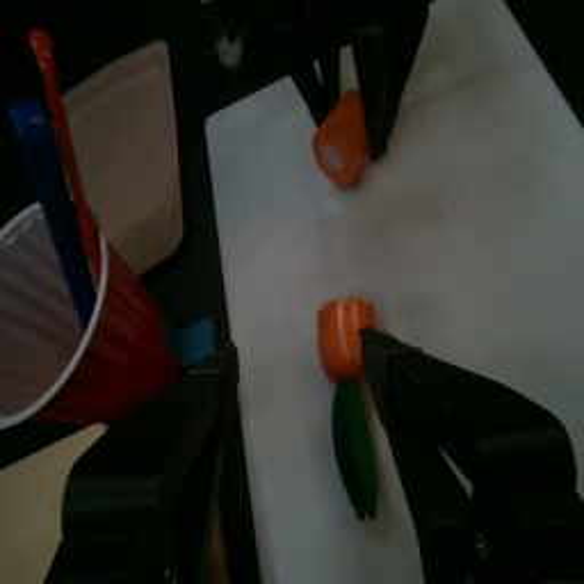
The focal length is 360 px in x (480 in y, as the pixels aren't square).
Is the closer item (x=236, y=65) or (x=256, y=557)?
(x=256, y=557)

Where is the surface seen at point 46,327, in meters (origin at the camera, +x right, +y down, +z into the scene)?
(-0.162, 0.016, 0.238)

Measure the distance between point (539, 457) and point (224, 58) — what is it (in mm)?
336

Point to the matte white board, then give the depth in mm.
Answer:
(274, 274), 272 mm

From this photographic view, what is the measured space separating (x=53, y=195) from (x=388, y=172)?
0.220m

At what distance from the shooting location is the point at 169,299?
0.292 meters

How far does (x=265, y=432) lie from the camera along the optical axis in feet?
0.783

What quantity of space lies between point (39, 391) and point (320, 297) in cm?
18.9

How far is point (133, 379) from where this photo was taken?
0.213 meters

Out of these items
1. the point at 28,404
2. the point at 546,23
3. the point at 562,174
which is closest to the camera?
the point at 28,404

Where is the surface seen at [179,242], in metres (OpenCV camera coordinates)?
(-0.088, -0.033, 0.294)

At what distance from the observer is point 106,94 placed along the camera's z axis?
39.1cm

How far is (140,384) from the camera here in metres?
0.220

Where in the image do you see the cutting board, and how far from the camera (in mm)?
[491, 206], 245 mm

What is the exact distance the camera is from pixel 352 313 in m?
0.217

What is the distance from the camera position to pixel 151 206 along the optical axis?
0.323 metres

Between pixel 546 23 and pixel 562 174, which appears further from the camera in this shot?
pixel 546 23

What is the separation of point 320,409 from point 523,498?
0.166m

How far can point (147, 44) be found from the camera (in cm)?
40.2
